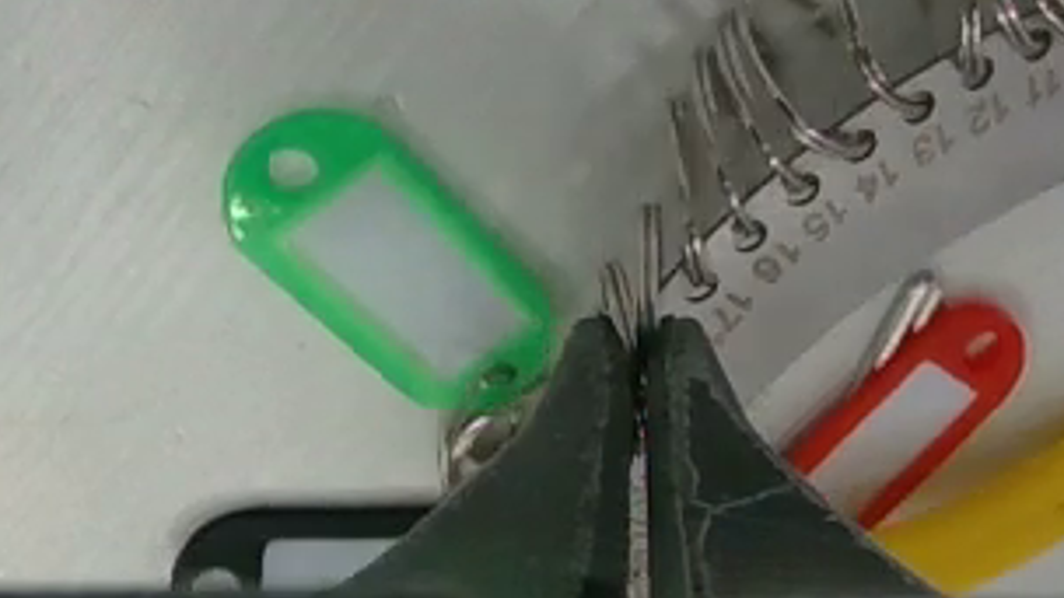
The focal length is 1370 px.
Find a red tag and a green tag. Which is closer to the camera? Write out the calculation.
Red tag: at (960, 361), depth ≈ 19.5 cm
Green tag: at (337, 211), depth ≈ 15.9 cm
Depths: 15.9 < 19.5
Closer: green tag
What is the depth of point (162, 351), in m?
0.164
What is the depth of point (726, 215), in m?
0.165
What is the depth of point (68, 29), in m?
0.142
